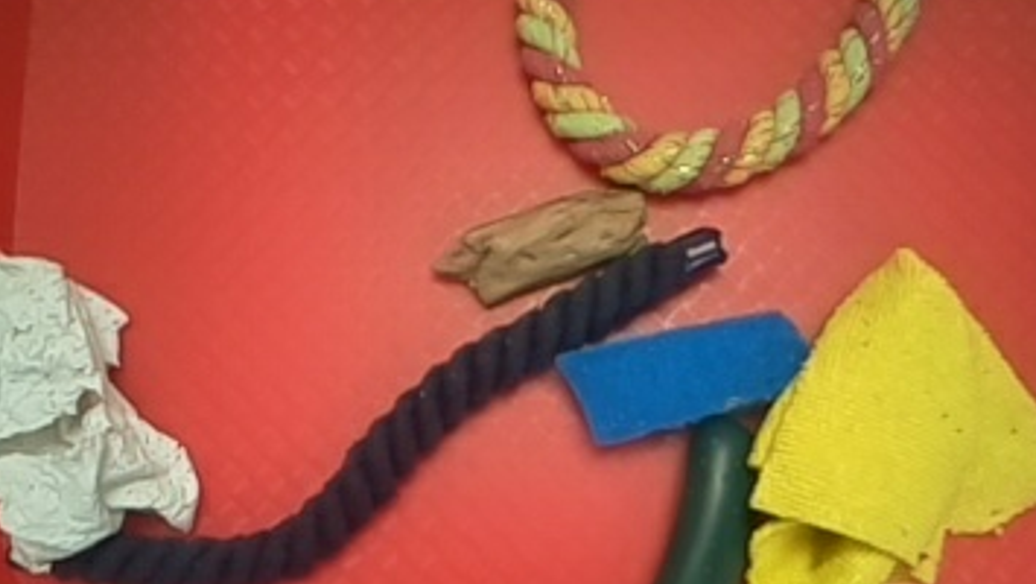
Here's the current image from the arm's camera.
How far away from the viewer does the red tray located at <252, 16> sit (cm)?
30.5 centimetres
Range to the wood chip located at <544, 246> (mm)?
286 millimetres
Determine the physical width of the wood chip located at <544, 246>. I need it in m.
0.023 metres
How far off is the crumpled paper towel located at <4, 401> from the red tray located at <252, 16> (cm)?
14.4 centimetres
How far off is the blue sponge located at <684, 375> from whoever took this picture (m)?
0.276 metres
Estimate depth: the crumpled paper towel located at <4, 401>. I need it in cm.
26.3 centimetres
